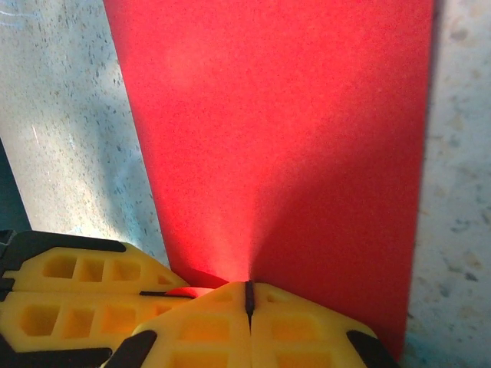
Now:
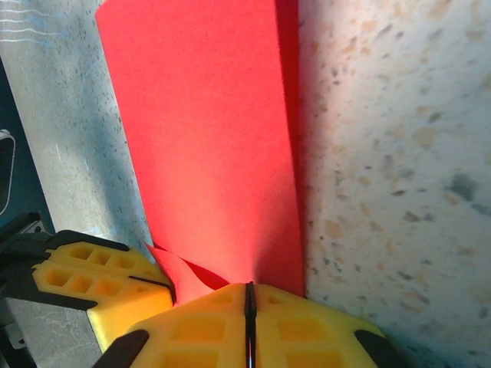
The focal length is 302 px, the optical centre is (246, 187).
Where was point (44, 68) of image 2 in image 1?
[16, 31]
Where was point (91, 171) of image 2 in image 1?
[79, 149]
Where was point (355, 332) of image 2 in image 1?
on the gripper
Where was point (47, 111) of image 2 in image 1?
[21, 87]
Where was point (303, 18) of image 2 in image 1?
out of view
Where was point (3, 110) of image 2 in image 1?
out of view
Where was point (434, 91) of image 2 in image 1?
out of view
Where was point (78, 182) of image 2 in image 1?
[61, 167]
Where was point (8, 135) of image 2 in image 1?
out of view
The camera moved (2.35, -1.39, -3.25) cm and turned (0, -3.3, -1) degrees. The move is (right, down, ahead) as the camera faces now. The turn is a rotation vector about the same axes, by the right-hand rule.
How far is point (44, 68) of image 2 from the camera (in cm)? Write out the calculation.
Match in image 1: (16, 31)
Lens distortion: small
Corrected for the turn = (16, 31) rotated by (0, 3.3, 1) degrees = (45, 34)
Shift in y = 34 − 68 = -34 px
Pixels from centre = 34 − 187 = -153 px
Depth = (focal length × move down − pixels from centre × move ahead) ÷ shift = (302 × (-1.39) − (-153) × (-3.25)) ÷ (-34) = (-419.78 − 497.25) ÷ (-34) = -917.03 ÷ (-34) = 27.0 cm
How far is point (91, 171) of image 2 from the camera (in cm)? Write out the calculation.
Match in image 1: (79, 149)
Lens distortion: small
Corrected for the turn = (79, 149) rotated by (0, 3.3, 1) degrees = (102, 147)
Shift in y = 147 − 171 = -24 px
Pixels from centre = 147 − 187 = -40 px
Depth = (focal length × move down − pixels from centre × move ahead) ÷ shift = (302 × (-1.39) − (-40) × (-3.25)) ÷ (-24) = (-419.78 − 130) ÷ (-24) = -549.78 ÷ (-24) = 22.9 cm
